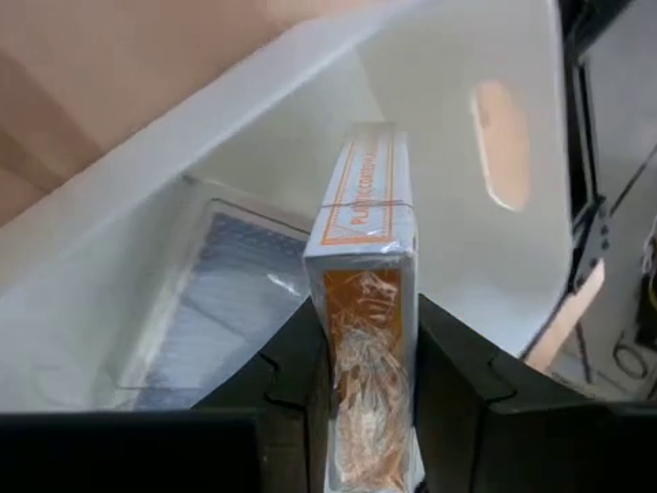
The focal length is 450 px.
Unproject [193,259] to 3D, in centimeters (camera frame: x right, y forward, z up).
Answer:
(-4.8, 16.0, -0.5)

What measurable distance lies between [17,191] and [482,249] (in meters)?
0.184

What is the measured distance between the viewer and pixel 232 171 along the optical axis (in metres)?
0.166

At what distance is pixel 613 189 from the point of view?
2741 mm

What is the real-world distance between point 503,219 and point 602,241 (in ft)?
0.769

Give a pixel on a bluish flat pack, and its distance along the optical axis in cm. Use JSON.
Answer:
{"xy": [216, 296], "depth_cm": 16.3}

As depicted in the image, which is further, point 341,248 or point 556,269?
point 556,269

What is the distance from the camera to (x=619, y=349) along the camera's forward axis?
3.916 metres

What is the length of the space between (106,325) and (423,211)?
0.457ft

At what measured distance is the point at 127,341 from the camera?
159 millimetres

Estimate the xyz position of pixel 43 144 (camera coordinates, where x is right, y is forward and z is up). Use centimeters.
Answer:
(-8.4, 13.0, 3.0)

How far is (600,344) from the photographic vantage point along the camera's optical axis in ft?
11.737

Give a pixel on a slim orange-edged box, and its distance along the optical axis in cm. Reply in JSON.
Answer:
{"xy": [366, 247], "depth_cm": 7.6}

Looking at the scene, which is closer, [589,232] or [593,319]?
[589,232]

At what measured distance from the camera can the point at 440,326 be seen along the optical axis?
0.085 metres

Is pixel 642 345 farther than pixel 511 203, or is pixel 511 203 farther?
pixel 642 345

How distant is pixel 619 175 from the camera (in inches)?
106.74

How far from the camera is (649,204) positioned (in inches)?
126.40

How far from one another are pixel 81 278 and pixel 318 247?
10.4 centimetres
